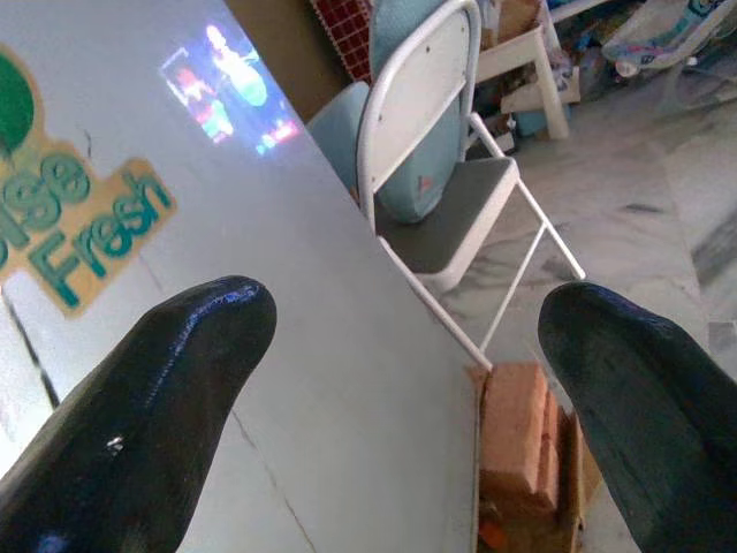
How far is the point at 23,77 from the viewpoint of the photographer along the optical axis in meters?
0.284

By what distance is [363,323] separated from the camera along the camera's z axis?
55.0cm

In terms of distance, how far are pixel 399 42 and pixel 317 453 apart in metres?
0.605

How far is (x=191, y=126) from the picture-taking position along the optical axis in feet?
1.297

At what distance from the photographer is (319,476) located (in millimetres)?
419

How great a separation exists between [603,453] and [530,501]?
0.810 meters

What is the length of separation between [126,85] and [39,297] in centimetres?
17.7

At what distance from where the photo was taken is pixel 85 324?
27.9 cm

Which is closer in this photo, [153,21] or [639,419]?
[639,419]

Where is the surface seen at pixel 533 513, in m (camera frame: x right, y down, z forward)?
(0.280, 0.406, 0.795)

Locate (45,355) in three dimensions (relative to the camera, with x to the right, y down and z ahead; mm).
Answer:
(-180, 44, 258)

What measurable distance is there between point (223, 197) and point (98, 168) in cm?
10.9

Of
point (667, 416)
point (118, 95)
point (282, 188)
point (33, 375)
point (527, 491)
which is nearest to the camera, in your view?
point (667, 416)

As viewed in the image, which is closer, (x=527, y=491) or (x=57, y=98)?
(x=57, y=98)

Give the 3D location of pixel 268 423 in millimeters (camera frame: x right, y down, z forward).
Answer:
(-83, 121, 384)

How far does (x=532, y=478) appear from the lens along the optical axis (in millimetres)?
748

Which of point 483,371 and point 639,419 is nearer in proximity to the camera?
point 639,419

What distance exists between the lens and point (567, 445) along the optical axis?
0.848m

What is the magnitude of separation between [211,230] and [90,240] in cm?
10.2

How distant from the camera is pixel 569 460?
2.715 feet

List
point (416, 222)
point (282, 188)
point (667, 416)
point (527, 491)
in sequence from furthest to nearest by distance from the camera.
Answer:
point (416, 222) > point (527, 491) > point (282, 188) > point (667, 416)

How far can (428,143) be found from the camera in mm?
869

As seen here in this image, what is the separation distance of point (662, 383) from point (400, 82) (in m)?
0.703
